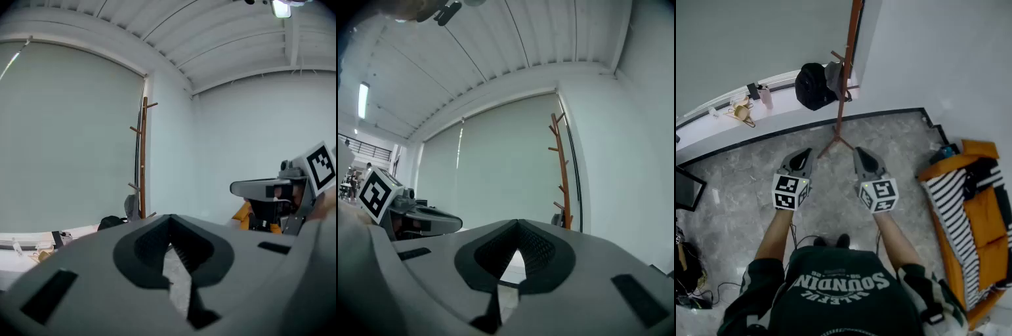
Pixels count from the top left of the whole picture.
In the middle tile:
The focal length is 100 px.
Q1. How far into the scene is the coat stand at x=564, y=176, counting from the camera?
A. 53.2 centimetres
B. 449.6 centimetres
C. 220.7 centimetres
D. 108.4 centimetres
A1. A

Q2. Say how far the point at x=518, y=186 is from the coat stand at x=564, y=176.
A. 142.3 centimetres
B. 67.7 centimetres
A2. B

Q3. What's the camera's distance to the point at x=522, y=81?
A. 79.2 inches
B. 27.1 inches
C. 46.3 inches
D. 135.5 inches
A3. C

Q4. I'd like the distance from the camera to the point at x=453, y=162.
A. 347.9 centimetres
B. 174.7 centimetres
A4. B

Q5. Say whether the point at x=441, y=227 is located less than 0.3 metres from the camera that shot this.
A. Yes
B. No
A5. A

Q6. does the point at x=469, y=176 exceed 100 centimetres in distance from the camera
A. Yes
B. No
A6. A

